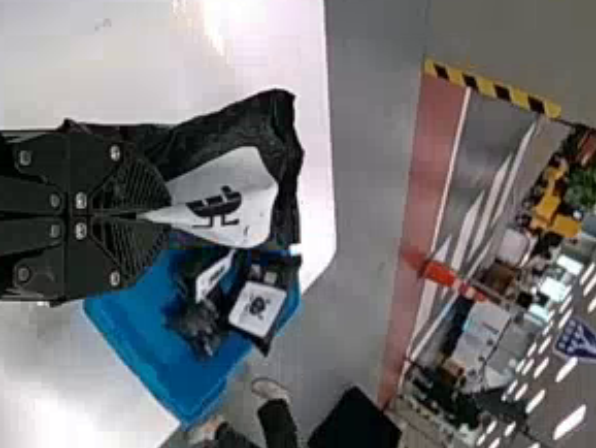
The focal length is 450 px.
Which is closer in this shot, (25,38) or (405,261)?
(25,38)

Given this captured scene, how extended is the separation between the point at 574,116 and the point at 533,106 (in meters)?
0.208

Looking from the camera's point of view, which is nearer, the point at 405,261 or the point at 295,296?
the point at 295,296

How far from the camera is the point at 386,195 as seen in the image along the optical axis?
3194mm

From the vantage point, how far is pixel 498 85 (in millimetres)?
2381

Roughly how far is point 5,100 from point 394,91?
96.78 inches

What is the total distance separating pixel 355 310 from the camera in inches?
154.27

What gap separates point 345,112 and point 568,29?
1089 millimetres

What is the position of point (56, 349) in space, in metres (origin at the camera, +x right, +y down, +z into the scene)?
(-0.245, 0.128, 0.459)

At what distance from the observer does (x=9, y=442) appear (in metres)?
0.466

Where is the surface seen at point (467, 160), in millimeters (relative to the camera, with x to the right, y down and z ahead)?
(1683, -638, 4378)

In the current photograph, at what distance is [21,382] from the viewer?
443mm

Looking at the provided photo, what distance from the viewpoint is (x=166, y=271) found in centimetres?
52.8

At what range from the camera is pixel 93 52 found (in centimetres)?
34.7

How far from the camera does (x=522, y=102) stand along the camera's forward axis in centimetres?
234.0

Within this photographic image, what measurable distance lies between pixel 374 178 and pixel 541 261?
775.5 cm

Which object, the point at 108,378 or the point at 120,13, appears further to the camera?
the point at 108,378

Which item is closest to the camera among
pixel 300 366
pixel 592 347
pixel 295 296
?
pixel 295 296

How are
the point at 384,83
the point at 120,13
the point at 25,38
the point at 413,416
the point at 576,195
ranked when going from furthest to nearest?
the point at 576,195, the point at 413,416, the point at 384,83, the point at 120,13, the point at 25,38

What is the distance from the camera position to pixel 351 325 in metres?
4.023

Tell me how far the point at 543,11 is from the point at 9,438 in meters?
2.439

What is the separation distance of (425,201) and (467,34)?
73.62 inches

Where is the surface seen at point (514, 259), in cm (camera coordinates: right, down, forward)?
(421.7, 68.2, 856.7)
